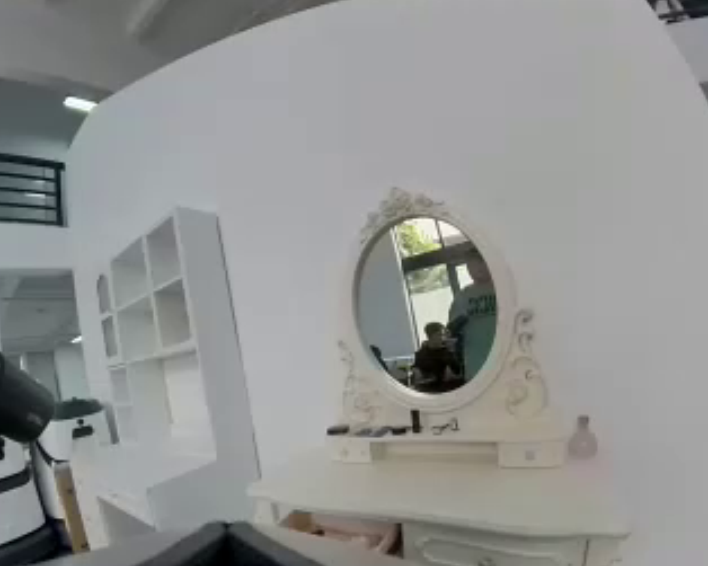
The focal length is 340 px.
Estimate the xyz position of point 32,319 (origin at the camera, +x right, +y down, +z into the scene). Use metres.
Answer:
(-3.536, 0.234, 2.705)

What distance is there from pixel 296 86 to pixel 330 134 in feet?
1.04

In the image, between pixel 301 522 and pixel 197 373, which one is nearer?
pixel 301 522

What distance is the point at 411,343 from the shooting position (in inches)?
47.04

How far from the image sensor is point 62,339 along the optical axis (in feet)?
9.41

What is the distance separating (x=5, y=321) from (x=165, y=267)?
10.003 feet

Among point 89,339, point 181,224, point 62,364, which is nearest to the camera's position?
point 181,224

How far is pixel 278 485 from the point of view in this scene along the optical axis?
3.028 ft

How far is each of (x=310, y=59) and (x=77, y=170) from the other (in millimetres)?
2742

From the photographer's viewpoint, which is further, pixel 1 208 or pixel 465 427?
pixel 1 208

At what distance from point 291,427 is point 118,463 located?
3.025 ft

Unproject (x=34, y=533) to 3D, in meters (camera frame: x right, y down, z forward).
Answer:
(-1.985, 1.619, 1.161)

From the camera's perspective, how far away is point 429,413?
109.7cm

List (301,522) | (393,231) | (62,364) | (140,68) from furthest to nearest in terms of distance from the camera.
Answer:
(140,68) > (62,364) > (393,231) > (301,522)

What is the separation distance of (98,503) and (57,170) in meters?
3.68

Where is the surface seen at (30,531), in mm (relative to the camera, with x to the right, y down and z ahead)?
(-1993, 1584, 1137)

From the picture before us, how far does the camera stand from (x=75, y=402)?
173.8 cm

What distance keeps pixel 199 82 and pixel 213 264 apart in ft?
3.76

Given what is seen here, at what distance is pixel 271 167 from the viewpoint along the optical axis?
4.915ft

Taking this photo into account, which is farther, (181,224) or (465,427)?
(181,224)

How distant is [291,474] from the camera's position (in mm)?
1003

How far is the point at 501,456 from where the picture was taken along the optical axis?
89.8 centimetres

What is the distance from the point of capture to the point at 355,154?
51.53 inches
